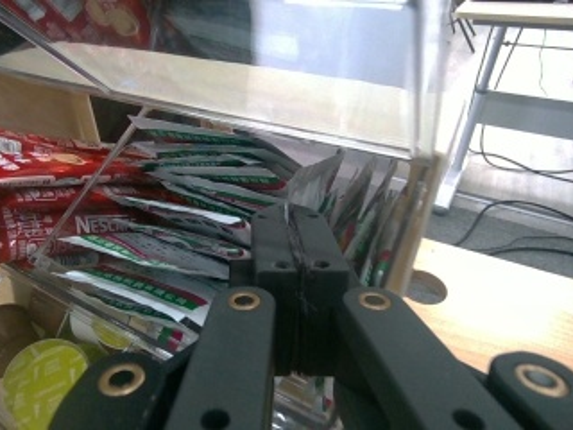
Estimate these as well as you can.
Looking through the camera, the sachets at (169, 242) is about 16 centimetres away.
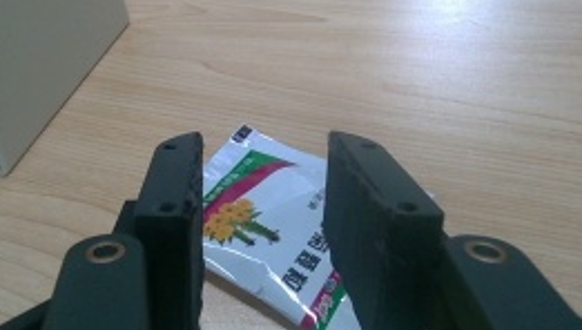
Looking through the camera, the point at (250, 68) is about 25 centimetres away.
